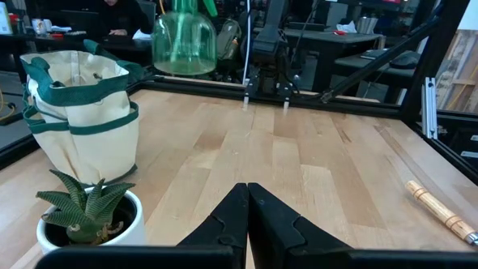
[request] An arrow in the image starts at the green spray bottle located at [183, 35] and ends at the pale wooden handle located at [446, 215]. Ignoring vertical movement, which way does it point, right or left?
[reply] Right
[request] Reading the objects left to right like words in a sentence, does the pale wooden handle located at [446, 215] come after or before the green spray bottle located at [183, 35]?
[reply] After
